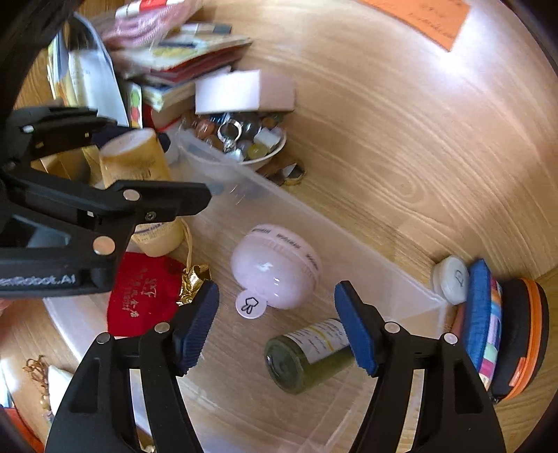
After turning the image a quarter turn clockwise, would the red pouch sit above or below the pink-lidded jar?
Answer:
above
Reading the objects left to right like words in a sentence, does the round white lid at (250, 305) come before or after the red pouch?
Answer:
after
